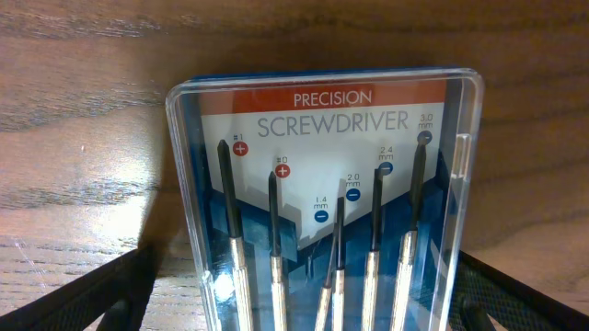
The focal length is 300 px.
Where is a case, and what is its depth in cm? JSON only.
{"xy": [316, 127], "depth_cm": 7.6}
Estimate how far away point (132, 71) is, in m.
0.077
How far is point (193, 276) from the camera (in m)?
0.099
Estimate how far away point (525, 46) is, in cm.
7.8
